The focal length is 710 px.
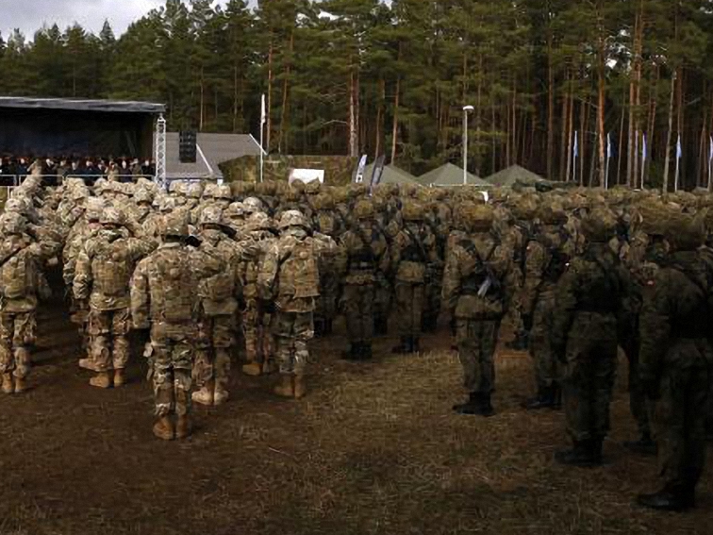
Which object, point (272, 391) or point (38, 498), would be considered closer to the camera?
point (38, 498)

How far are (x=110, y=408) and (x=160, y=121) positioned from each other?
20.0 m

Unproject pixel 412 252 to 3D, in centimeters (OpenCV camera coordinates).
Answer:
(91, -25, 1170)

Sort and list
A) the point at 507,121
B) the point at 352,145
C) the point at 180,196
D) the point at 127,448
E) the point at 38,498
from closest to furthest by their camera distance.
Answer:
the point at 38,498, the point at 127,448, the point at 180,196, the point at 352,145, the point at 507,121

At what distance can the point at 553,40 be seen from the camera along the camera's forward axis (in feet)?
161

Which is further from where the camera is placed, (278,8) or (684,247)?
(278,8)

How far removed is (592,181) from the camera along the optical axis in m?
50.3

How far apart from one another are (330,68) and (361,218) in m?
35.5

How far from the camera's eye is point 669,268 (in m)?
6.34

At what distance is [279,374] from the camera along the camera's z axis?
32.5ft

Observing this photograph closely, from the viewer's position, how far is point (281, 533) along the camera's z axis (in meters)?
5.91

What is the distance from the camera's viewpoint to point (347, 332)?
40.6 ft

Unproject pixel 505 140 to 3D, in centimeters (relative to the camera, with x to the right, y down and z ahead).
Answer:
(1068, -916, 5137)

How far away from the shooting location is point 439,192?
58.9 feet

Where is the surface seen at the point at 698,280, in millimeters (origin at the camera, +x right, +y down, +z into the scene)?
(2888, 103, 6231)

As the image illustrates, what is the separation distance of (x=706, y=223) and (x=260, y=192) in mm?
11520

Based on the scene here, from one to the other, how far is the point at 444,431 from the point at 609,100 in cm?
4769

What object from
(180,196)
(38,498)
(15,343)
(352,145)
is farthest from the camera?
(352,145)

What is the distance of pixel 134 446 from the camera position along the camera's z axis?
7.54 metres

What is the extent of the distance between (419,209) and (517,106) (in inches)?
1578

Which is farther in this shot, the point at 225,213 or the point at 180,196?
the point at 180,196

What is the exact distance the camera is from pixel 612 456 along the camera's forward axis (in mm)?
7823

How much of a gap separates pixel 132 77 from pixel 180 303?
53.9 m
